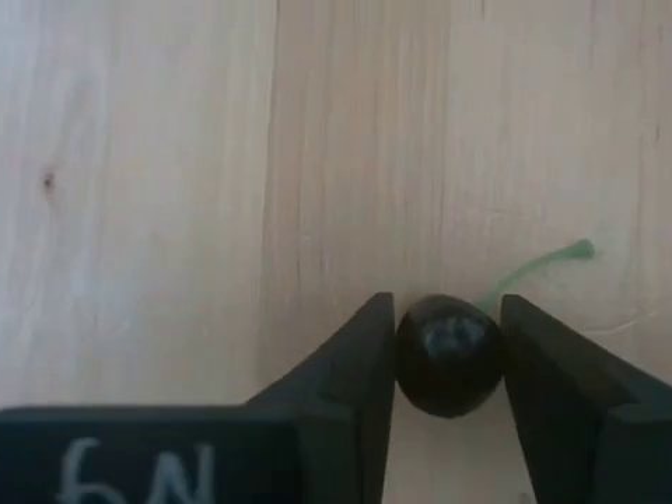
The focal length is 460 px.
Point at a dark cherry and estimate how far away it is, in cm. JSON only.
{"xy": [451, 343], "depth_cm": 9.3}
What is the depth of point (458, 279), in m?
0.112
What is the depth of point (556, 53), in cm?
11.2
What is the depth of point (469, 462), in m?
0.109
